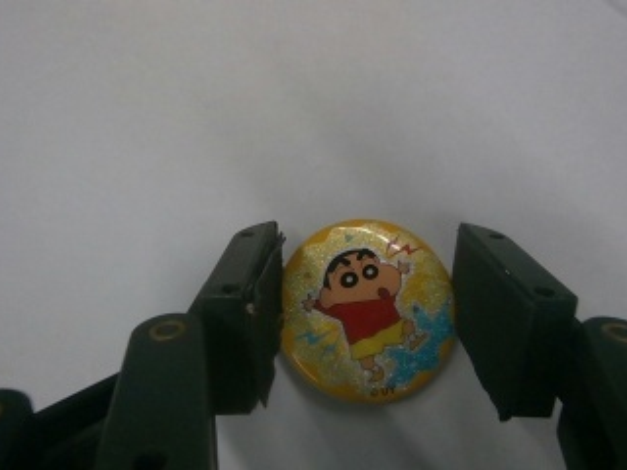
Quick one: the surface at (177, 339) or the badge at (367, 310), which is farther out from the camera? the badge at (367, 310)
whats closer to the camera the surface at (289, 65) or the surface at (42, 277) the surface at (42, 277)
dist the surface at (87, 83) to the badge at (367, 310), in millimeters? about 119 mm
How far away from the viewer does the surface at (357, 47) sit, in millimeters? about 140 mm
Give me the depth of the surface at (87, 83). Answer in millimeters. about 139 mm
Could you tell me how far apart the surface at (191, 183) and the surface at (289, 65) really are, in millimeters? about 51 mm
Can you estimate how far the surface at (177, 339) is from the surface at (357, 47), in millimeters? about 114 mm
